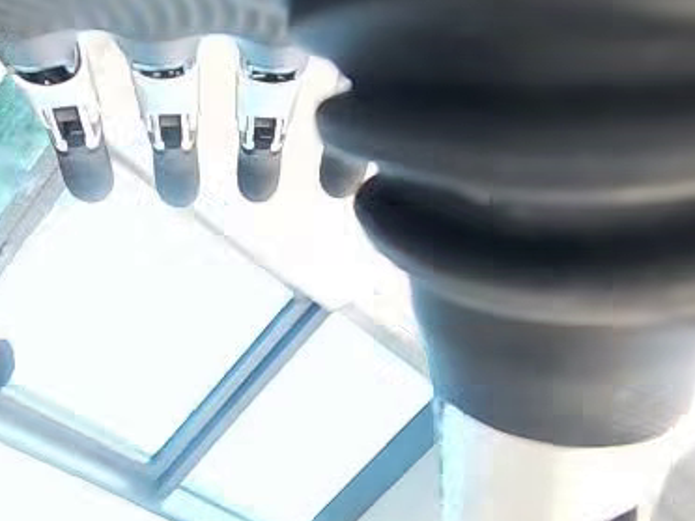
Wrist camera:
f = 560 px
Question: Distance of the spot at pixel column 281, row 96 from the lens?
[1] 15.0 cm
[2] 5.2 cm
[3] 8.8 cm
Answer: [1] 15.0 cm

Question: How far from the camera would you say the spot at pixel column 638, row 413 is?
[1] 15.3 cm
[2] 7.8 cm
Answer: [2] 7.8 cm

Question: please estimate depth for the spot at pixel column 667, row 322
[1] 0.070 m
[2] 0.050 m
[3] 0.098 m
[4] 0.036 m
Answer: [1] 0.070 m

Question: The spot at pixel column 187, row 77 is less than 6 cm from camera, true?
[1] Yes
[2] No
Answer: [2] No

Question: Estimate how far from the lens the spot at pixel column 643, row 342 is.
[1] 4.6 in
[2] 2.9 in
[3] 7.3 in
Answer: [2] 2.9 in

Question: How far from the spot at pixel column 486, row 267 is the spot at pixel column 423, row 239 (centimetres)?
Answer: 0.8 cm

